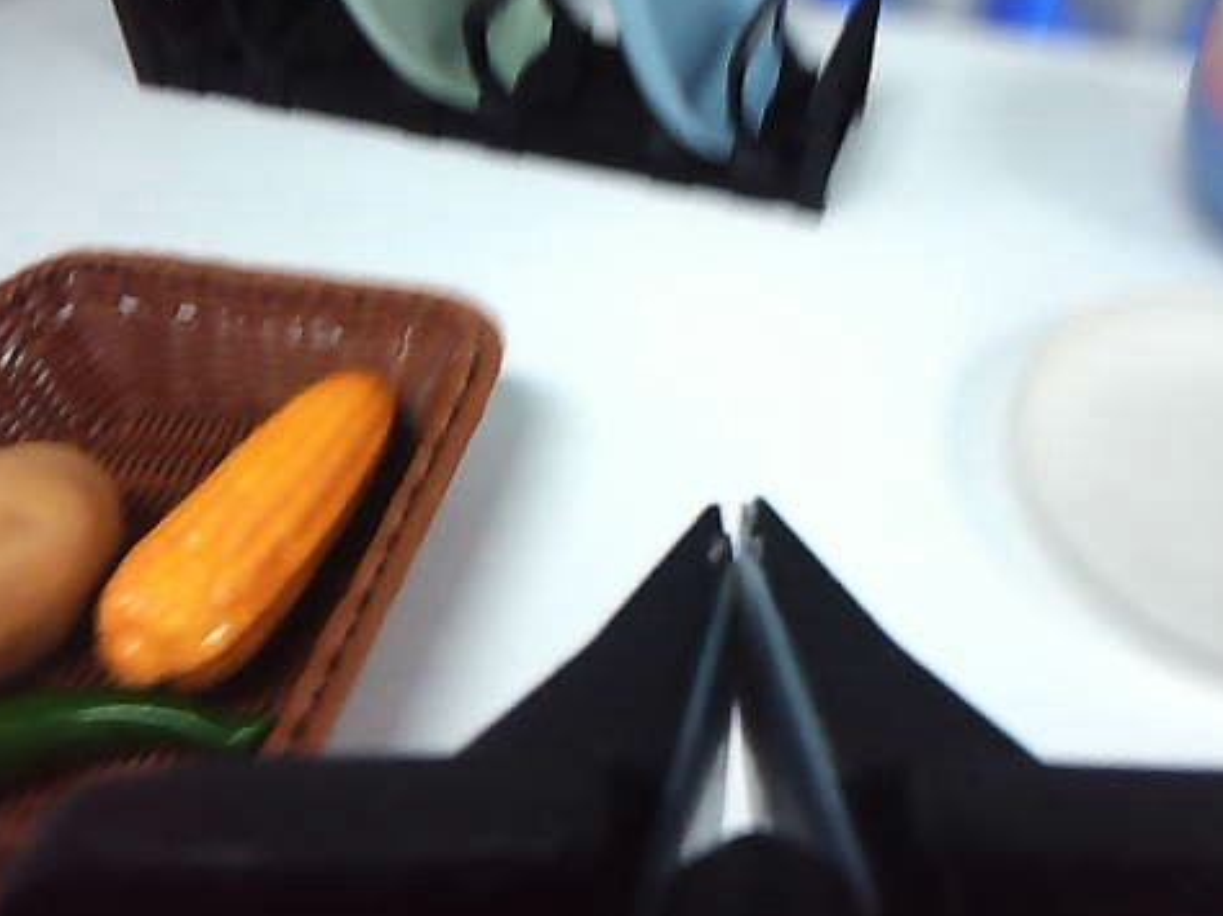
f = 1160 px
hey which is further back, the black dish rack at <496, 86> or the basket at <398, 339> The black dish rack, it's more distant.
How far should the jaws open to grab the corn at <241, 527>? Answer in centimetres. Approximately 4.6 cm.
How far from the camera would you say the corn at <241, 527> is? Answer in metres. Approximately 0.360 m.
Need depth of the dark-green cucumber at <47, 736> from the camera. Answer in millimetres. Maybe 331 mm.
